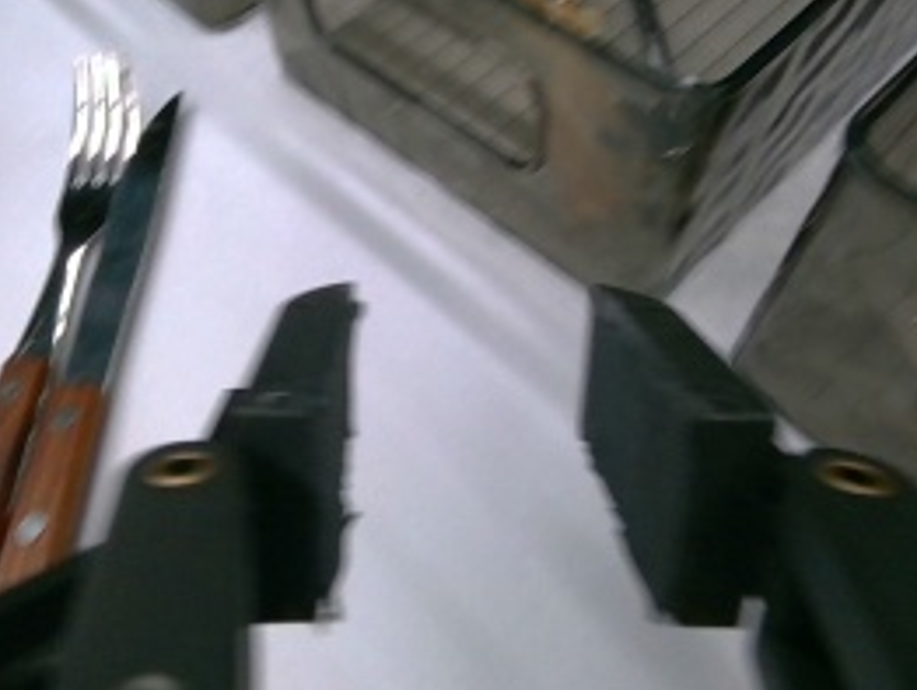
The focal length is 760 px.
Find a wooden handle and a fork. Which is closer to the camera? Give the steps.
Wooden handle: pixel (54, 488), depth ~ 17.6 cm
Fork: pixel (103, 103), depth ~ 26.4 cm
Depths: 17.6 < 26.4
Answer: wooden handle
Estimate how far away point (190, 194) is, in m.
0.23
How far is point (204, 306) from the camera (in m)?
0.21
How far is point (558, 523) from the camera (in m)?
0.17
